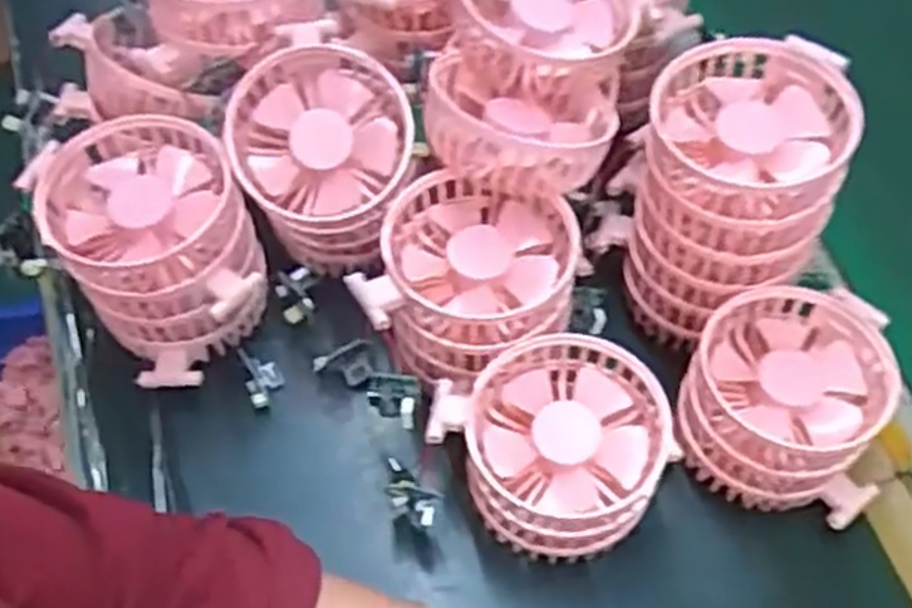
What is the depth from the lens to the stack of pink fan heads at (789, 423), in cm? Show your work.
Opposite edges: (832, 288), (834, 530)
Actual size across the line of sight ≈ 12.1 cm
Size in the image = √((834 - 832)² + (530 - 288)²) = 242 px
Focal length ≈ 1000 px
Distance = focal length · actual size / size in the image = 1000 · 12.1 / 242 = 50.0 cm
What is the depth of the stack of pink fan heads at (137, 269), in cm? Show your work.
Opposite edges: (88, 127), (236, 345)
Actual size across the line of sight ≈ 13.6 cm
Size in the image = √((236 - 88)² + (345 - 127)²) = 263 px
Distance = focal length · actual size / size in the image = 1000 · 13.6 / 263 = 51.7 cm
